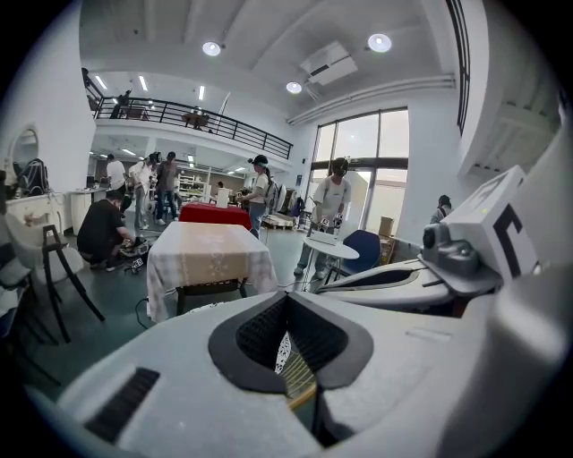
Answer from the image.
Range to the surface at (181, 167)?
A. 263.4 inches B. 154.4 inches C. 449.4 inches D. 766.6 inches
B. 154.4 inches
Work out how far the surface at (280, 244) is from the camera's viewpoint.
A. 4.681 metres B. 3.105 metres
B. 3.105 metres
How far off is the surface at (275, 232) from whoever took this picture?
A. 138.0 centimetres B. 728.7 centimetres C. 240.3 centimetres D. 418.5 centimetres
D. 418.5 centimetres
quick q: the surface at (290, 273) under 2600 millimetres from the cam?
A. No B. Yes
B. Yes
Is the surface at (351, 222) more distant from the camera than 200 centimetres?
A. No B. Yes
B. Yes
